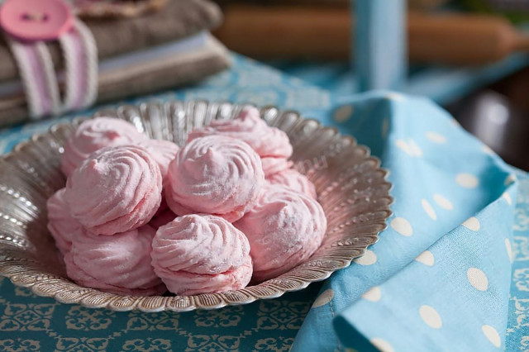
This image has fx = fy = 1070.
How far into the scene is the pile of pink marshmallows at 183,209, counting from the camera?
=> 56cm
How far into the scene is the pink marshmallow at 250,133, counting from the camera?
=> 60cm
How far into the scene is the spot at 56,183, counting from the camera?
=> 65cm
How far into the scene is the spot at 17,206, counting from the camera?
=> 61cm
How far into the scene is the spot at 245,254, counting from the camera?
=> 55cm
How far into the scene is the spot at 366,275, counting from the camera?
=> 57cm
